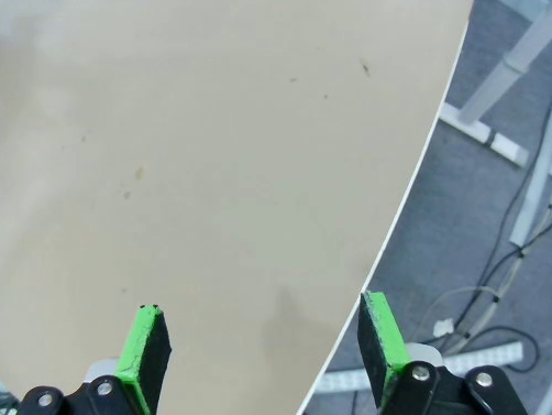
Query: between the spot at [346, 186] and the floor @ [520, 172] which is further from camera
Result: the floor @ [520, 172]
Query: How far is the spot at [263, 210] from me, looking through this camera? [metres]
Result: ~0.335 metres
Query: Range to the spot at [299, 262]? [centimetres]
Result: ~32.6 centimetres
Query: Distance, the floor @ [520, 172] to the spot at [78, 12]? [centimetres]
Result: ~134.9 centimetres
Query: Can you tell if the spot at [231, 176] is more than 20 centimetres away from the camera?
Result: yes
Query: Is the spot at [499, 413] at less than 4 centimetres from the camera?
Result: no
